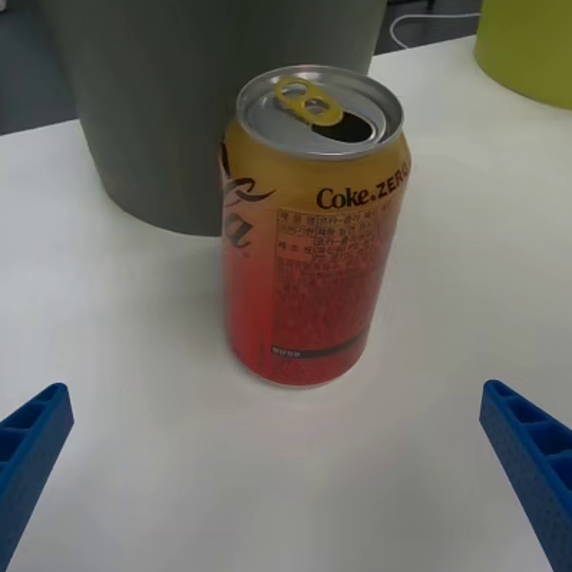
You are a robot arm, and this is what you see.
How wide is the small red-orange can seen at (314, 230) where the fingers would close on it?
0.062 m

